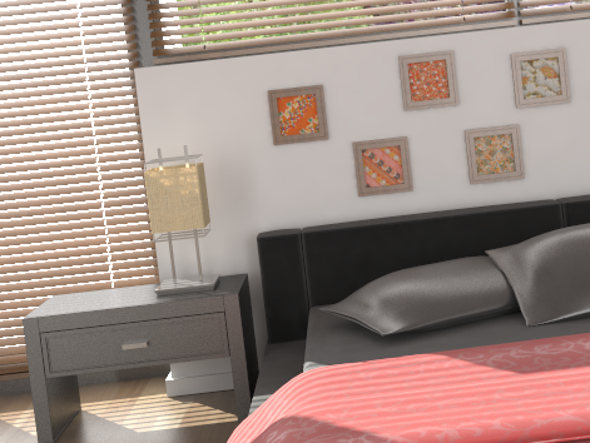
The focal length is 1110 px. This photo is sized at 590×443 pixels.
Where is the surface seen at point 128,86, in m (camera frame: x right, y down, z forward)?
(-0.65, -0.53, 4.37)

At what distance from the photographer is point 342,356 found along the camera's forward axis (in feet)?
10.3

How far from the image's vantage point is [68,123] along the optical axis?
435cm

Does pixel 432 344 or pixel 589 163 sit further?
pixel 589 163

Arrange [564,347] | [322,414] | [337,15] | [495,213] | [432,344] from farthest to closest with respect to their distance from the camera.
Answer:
1. [337,15]
2. [495,213]
3. [432,344]
4. [564,347]
5. [322,414]

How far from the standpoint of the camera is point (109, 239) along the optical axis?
438 centimetres

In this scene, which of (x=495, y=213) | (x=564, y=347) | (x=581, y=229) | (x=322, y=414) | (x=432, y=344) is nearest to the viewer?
(x=322, y=414)

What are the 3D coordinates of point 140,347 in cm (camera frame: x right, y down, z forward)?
(-49, 40, 367)

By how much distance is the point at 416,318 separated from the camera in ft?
10.6

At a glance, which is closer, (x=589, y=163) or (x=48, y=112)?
(x=589, y=163)

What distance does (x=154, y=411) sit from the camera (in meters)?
3.98

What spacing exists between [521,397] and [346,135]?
5.97 ft

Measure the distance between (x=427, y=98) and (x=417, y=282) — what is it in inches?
35.3

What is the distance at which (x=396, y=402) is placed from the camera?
96.1 inches

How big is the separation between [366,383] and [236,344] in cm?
103

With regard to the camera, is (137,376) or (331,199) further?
(137,376)

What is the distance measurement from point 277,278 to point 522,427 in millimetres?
1810

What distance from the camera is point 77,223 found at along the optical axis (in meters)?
4.39

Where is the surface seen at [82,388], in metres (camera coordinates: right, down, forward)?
(-0.82, 0.64, 4.44)

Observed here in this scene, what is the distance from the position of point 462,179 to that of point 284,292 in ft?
2.52

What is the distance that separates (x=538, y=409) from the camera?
225cm

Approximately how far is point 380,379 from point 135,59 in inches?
81.1

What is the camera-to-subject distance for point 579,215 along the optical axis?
384 centimetres
